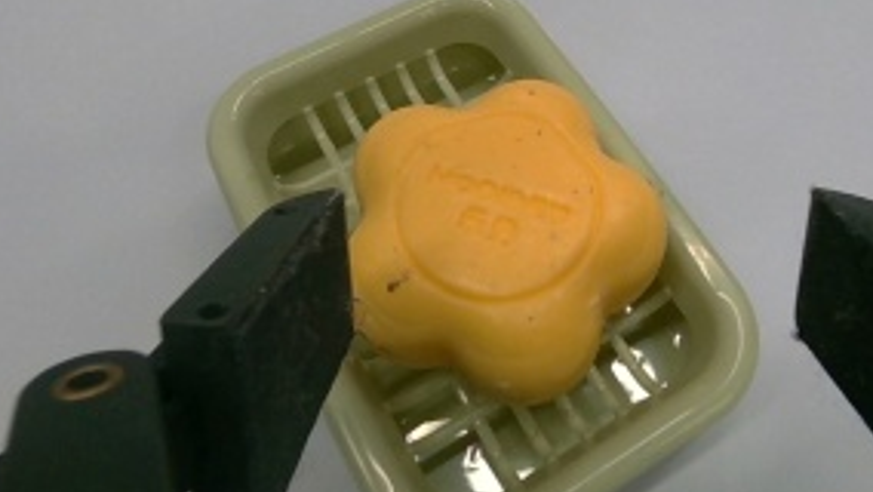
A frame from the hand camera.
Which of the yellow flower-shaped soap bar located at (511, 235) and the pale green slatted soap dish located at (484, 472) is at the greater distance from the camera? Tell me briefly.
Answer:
I think the pale green slatted soap dish.
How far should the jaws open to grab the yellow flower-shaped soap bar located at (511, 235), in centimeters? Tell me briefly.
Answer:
Maybe 5.6 centimeters.
